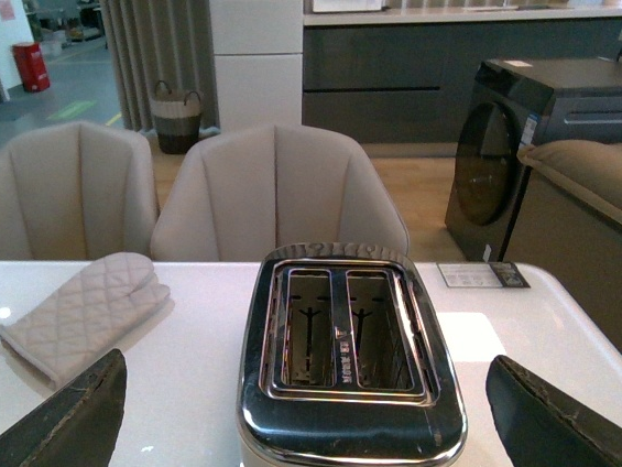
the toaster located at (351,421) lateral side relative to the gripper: right
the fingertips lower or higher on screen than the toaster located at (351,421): higher
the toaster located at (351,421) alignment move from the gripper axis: right by 1.7 in, down by 5.7 in
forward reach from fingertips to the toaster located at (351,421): 4.4 in
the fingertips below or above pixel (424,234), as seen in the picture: below
